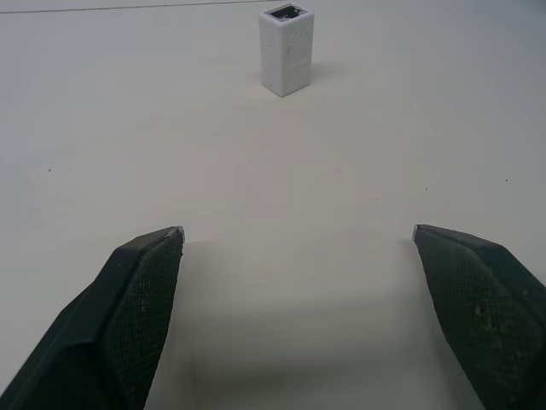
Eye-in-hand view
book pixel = no book in this image
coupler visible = true
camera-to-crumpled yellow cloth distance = not in this picture
